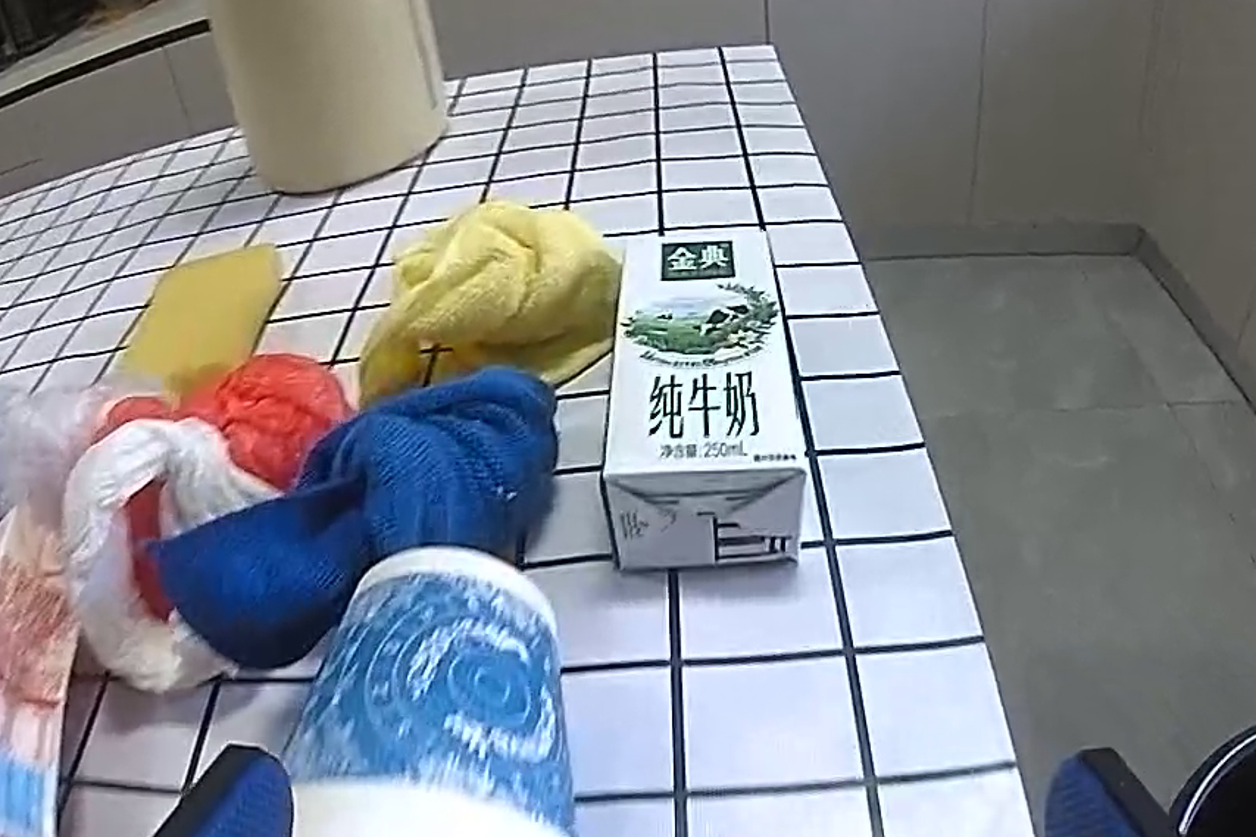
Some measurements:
If you read the photo like a line of Hebrew text, does the tall cream jug come after or before the middle?
=> after
Where should a robot be, right or left of the tall cream jug, to push it away from the side edge of the picture it's nearest?
=> left
